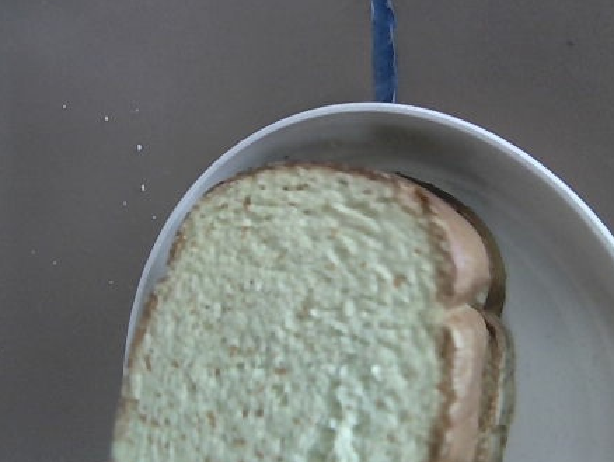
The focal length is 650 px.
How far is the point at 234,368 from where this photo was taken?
0.194 meters

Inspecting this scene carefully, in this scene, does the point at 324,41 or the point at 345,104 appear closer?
the point at 345,104

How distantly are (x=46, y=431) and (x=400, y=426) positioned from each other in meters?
0.239

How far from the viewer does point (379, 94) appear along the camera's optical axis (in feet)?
0.777

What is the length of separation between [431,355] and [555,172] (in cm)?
7.7

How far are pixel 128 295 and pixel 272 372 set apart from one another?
143 mm

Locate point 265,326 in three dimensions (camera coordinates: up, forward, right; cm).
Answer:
(-2.8, 19.1, -1.2)

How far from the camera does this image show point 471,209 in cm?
20.9

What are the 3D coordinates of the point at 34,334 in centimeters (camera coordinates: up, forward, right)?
(-5.4, 34.8, -14.2)

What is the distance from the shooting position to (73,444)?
0.328m

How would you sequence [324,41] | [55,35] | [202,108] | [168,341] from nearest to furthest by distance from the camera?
[168,341]
[324,41]
[202,108]
[55,35]

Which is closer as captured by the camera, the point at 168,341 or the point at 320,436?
the point at 320,436

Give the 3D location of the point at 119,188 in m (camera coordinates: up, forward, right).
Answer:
(0.020, 0.314, -0.089)

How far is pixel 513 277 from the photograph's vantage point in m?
0.204

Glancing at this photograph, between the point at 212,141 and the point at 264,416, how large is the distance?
13.5 cm

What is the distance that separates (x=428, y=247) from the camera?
0.172 metres

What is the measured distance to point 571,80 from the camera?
199mm

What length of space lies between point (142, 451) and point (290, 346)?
0.062 metres

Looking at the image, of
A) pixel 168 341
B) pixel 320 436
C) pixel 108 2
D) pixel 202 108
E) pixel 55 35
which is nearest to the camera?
pixel 320 436

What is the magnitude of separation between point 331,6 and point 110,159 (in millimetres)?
137

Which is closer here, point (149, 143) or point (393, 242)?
point (393, 242)

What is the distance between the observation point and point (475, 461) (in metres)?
0.183

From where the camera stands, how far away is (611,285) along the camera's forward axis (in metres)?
0.186
